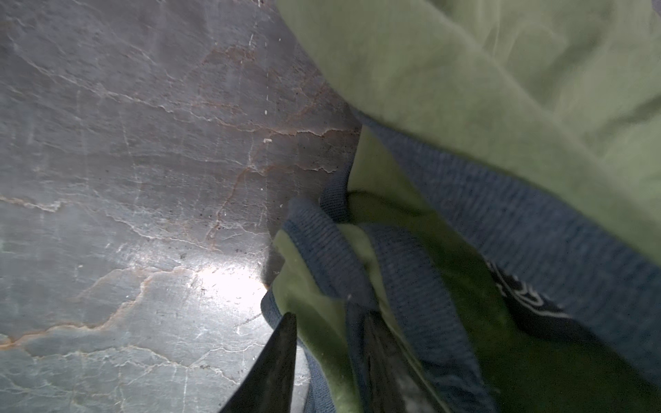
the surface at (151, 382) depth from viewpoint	0.13 meters.
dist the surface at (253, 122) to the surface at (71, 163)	0.09 meters.
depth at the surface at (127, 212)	0.12 meters.
